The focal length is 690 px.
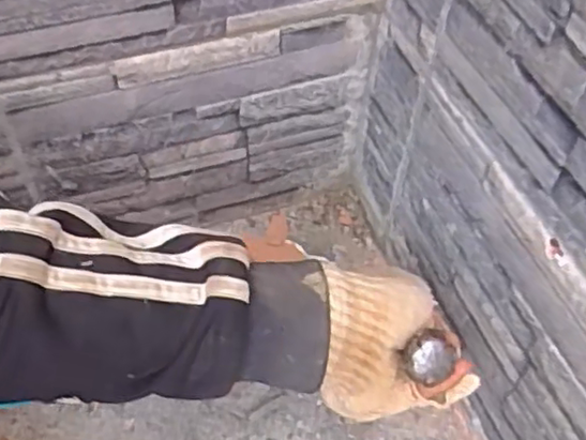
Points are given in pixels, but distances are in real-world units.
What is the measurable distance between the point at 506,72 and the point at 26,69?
27.0 cm

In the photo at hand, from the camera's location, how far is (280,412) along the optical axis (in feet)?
1.648

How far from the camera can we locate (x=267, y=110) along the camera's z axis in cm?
49.9

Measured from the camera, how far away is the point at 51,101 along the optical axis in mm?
425

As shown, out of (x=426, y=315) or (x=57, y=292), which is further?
(x=426, y=315)

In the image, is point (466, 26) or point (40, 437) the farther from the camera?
point (40, 437)

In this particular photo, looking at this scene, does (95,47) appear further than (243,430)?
No

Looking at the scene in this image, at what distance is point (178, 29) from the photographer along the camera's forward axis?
1.370 feet

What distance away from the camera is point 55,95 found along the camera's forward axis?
423mm

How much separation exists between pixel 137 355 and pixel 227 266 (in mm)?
61

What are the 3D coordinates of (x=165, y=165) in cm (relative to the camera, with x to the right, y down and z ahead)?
(-9.5, -4.0, 50.5)

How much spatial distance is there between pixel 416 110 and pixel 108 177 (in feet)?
0.723

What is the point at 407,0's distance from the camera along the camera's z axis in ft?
1.384

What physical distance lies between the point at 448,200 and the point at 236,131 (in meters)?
0.163

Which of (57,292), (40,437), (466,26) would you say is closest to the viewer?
(57,292)

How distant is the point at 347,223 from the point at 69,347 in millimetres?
319

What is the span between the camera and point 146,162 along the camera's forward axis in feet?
1.624

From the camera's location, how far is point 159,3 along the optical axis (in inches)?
15.71

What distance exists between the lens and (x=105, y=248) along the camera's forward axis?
0.329 meters

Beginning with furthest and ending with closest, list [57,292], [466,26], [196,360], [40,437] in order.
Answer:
[40,437]
[466,26]
[196,360]
[57,292]

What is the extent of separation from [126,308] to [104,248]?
1.28 inches

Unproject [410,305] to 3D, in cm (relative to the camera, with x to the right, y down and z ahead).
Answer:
(6.4, 4.7, 38.2)

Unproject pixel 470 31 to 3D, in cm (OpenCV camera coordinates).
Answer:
(9.3, -9.9, 36.9)
